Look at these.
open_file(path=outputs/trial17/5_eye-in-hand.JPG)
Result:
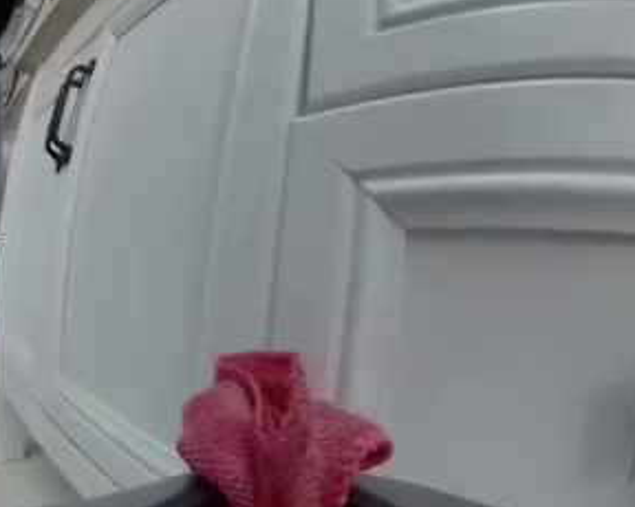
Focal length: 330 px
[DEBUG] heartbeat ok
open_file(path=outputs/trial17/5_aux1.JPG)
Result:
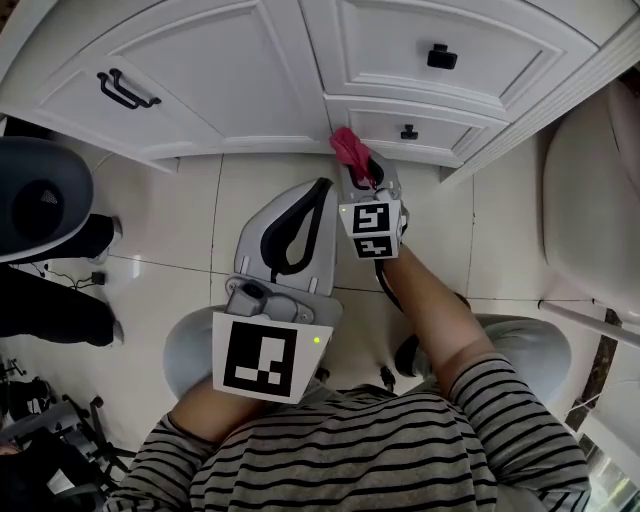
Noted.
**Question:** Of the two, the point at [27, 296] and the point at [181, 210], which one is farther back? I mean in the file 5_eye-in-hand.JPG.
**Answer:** the point at [27, 296]

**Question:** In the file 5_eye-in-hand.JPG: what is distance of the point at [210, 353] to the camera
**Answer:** ~14.7 centimeters

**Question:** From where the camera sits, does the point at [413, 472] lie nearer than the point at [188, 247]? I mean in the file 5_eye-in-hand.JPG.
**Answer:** yes

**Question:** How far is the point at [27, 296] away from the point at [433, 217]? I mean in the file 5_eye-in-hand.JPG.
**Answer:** ~45.6 centimeters

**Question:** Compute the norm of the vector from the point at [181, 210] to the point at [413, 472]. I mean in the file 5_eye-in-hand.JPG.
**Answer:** ~17.5 centimeters

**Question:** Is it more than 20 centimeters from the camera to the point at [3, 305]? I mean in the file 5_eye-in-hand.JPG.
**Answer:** yes

